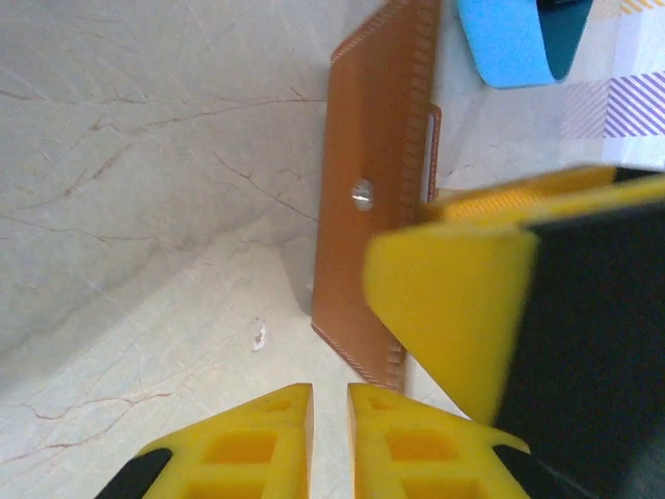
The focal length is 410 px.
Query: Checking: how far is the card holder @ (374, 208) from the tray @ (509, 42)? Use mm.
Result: 161 mm
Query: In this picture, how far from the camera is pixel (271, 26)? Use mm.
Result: 141 mm
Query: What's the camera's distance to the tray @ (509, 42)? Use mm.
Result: 219 mm
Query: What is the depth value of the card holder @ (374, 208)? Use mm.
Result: 126 mm
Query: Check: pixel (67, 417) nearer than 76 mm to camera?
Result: no
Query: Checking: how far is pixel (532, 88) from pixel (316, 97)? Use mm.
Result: 262 mm
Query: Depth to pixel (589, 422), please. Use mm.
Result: 64 mm
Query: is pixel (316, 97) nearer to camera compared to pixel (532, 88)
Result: yes
